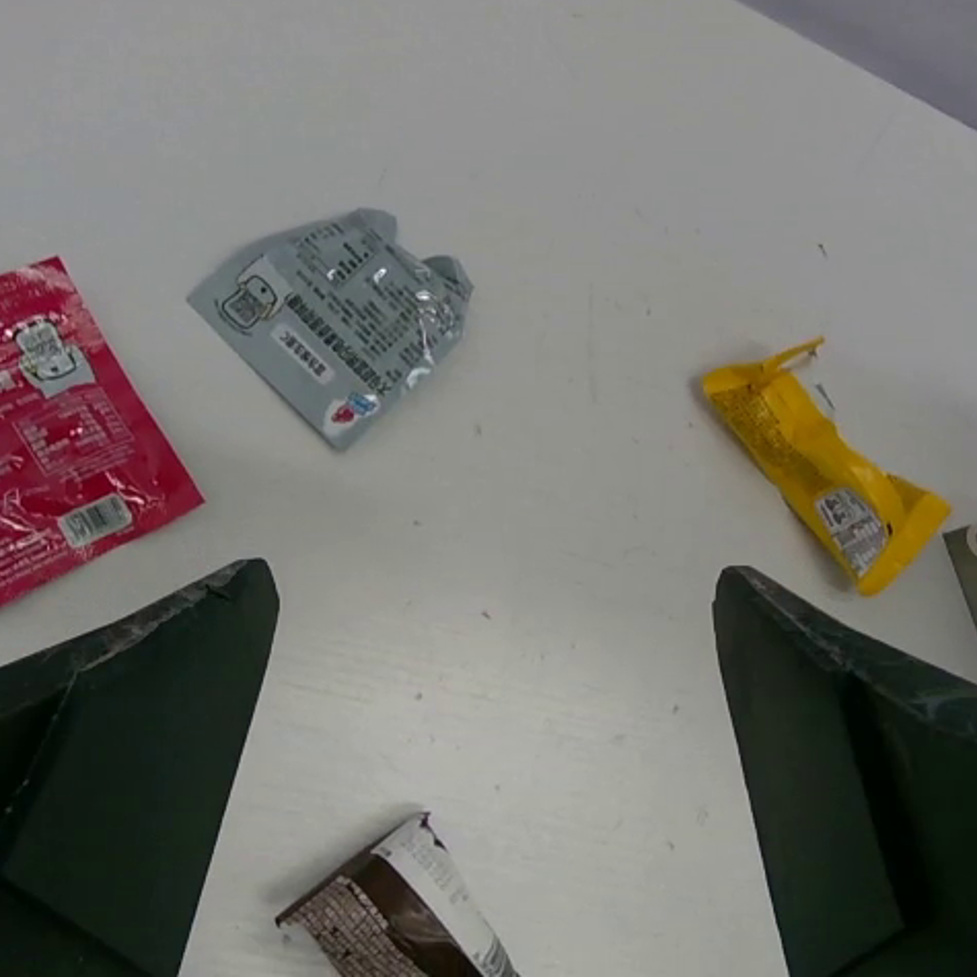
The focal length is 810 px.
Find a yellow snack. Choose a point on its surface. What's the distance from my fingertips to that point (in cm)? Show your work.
Where the fingertips would meet: at (490, 582), depth: about 14.9 cm
Yellow snack: at (871, 515), depth: about 38.1 cm
Ahead = object depth - fingertip depth = 38.1 - 14.9 = 23.2 cm
Right of the fingertips: about 17.2 cm
Down from the fingertips: about -0.5 cm
Straight-line distance = sqrt(ahead^2 + right^2 + down^2) = sqrt(23.2^2 + 17.2^2 + (-0.5)^2) = 28.9 cm
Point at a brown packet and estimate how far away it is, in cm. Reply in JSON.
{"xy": [395, 914], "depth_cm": 26.0}
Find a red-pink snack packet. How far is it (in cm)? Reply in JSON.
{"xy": [15, 430], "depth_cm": 28.2}
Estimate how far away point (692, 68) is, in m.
0.48
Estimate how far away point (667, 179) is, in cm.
44.8
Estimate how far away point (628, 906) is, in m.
0.32
